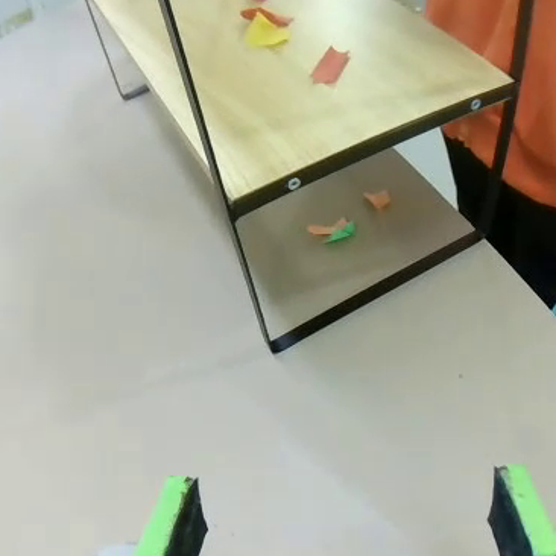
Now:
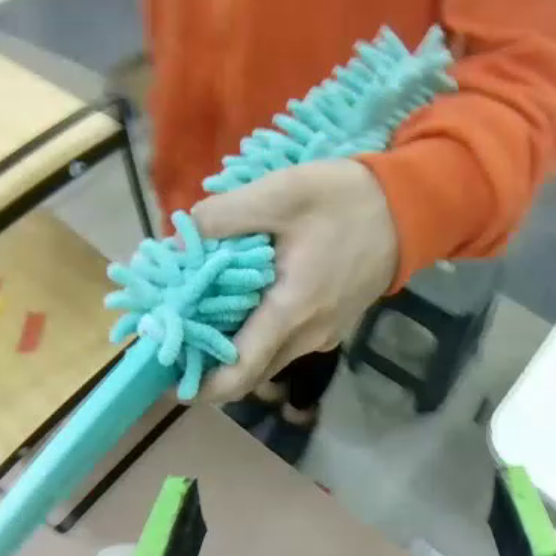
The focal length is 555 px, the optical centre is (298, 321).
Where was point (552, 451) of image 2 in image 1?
out of view
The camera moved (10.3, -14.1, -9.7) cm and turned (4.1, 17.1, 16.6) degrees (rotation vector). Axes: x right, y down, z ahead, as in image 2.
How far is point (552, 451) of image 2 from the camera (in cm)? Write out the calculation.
In image 1: out of view, so can't triangulate
Depth ≈ 50.3 cm
